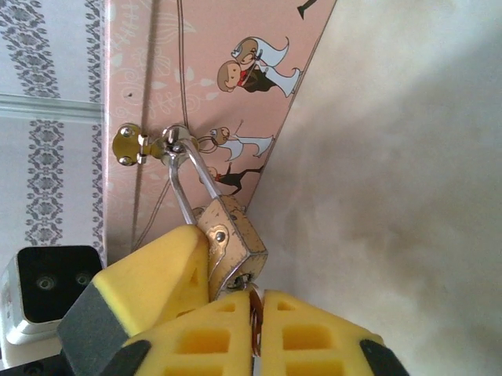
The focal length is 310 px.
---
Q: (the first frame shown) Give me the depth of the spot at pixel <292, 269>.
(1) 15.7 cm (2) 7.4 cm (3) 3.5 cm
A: (1) 15.7 cm
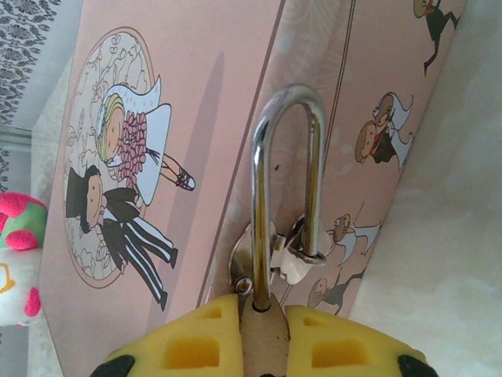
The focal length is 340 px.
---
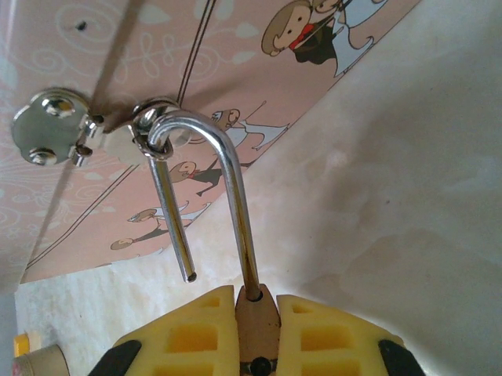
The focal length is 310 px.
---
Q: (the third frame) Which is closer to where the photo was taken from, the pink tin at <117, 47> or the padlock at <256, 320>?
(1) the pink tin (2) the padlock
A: (1) the pink tin
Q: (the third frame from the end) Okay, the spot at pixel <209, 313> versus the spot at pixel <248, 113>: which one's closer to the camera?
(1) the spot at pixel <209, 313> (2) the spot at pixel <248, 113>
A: (1) the spot at pixel <209, 313>
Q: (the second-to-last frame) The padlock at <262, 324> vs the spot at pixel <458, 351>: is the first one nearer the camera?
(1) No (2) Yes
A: (2) Yes
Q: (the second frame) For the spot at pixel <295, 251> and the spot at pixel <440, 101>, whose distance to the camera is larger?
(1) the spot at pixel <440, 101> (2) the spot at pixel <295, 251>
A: (1) the spot at pixel <440, 101>
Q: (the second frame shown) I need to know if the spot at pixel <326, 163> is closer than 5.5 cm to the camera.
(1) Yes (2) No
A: (2) No
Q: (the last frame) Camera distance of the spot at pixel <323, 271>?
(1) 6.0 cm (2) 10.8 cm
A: (2) 10.8 cm
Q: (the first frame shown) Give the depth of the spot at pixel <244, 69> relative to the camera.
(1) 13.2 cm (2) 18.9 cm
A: (1) 13.2 cm
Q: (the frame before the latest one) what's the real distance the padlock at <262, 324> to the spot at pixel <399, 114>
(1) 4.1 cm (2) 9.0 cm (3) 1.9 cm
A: (2) 9.0 cm
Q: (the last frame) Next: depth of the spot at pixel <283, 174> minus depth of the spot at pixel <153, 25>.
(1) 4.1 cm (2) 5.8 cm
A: (2) 5.8 cm
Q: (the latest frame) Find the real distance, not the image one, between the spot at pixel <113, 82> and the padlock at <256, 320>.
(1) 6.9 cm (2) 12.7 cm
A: (1) 6.9 cm
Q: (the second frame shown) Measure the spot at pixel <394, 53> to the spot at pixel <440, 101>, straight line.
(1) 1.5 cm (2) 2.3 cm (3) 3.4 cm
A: (3) 3.4 cm
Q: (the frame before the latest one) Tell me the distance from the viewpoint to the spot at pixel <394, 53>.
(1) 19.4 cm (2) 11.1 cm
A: (2) 11.1 cm
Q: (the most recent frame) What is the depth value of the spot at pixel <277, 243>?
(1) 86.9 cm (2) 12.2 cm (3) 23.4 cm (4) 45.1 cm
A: (2) 12.2 cm
